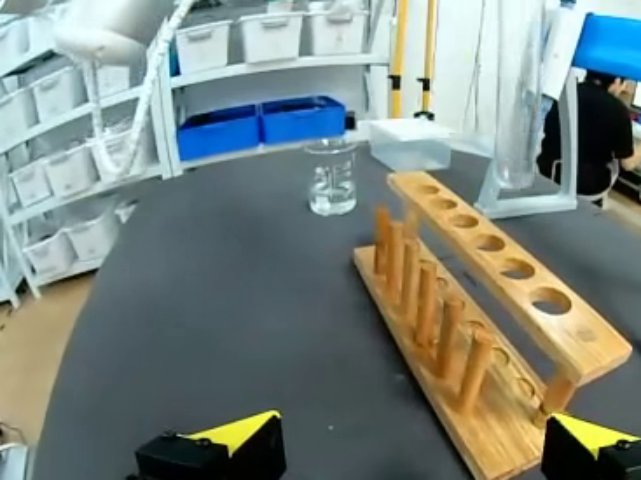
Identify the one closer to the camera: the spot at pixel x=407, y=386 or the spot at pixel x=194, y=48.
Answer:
the spot at pixel x=407, y=386
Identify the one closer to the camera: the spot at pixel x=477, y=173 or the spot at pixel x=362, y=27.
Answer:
the spot at pixel x=477, y=173
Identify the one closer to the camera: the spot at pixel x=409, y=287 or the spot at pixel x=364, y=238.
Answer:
the spot at pixel x=409, y=287
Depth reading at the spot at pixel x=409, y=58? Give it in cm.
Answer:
216.9 cm
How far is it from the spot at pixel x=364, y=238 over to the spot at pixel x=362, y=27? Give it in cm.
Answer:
162.6 cm
